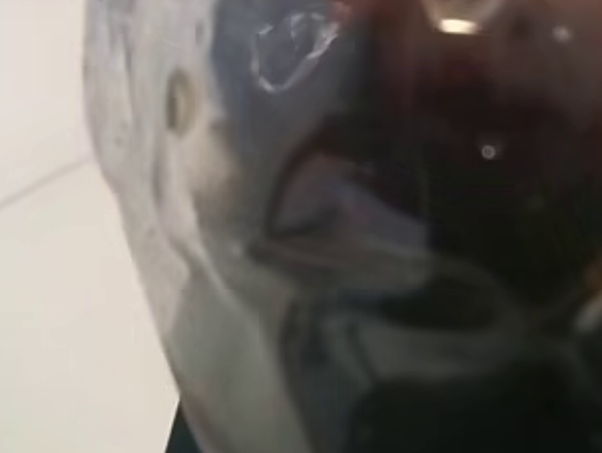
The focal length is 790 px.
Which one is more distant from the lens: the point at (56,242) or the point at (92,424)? point at (56,242)
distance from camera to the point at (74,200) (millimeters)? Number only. 305
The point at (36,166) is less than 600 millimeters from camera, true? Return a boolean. true
